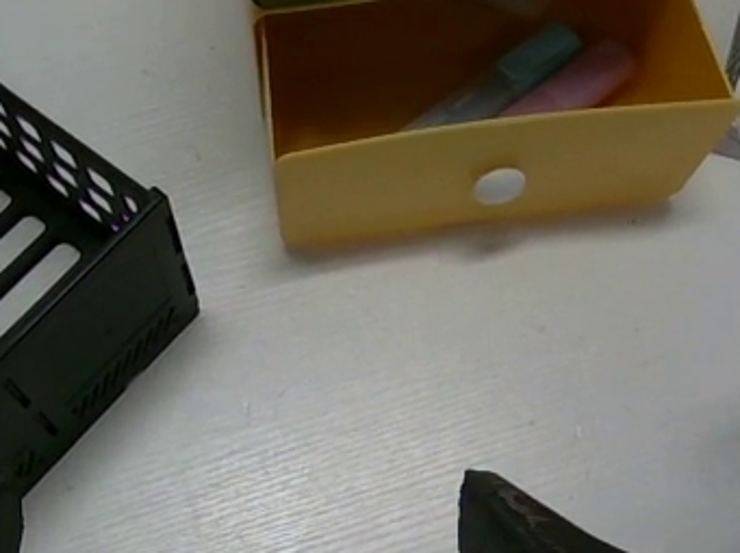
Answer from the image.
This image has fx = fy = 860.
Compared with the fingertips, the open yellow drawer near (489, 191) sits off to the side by 9.6 centimetres to the right.
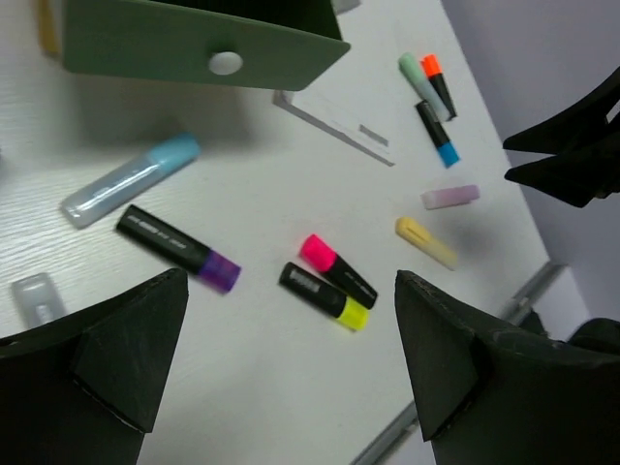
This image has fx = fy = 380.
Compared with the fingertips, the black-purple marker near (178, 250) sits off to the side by 9.5 centimetres to the left.
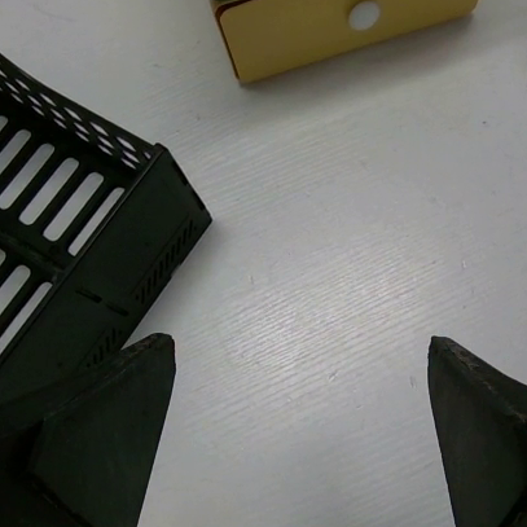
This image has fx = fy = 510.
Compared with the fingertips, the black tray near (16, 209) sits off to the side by 21.1 centimetres to the left.
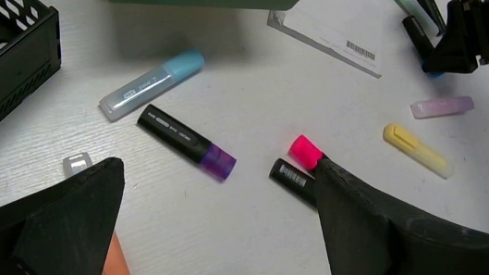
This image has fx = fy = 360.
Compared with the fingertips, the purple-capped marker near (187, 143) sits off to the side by 3.8 centimetres to the left.
